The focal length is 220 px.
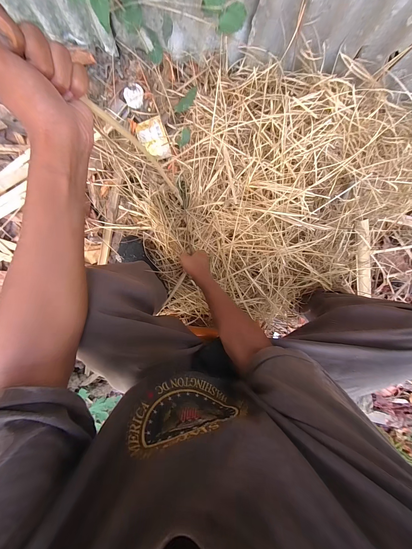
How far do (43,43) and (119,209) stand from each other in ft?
1.611

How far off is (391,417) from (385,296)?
559 millimetres

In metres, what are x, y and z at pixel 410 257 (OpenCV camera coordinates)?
(0.749, -0.064, 0.794)

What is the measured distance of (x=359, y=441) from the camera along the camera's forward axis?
206mm

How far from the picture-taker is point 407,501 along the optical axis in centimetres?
15.8

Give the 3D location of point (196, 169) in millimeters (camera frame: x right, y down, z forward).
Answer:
(-27, -318, 654)

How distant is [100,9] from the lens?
0.428 m

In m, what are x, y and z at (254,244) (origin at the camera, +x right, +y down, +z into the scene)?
(0.139, -0.086, 0.615)

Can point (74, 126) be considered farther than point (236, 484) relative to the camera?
Yes

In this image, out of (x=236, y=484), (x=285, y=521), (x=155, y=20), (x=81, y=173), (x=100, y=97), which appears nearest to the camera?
(x=285, y=521)

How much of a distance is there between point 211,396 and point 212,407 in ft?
0.087

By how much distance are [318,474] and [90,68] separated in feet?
3.155

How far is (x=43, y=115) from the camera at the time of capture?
196mm

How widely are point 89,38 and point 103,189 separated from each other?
38.5 centimetres

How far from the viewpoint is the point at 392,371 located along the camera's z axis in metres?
0.371

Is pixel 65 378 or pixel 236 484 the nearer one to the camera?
pixel 236 484

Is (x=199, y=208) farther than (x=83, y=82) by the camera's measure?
Yes

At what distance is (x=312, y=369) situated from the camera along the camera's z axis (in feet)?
1.056

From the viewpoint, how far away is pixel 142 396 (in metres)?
0.355

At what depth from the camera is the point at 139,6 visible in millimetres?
490

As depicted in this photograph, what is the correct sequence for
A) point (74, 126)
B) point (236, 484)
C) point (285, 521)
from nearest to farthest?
point (285, 521), point (236, 484), point (74, 126)

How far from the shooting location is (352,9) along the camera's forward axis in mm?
450

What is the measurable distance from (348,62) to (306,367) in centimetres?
72.0
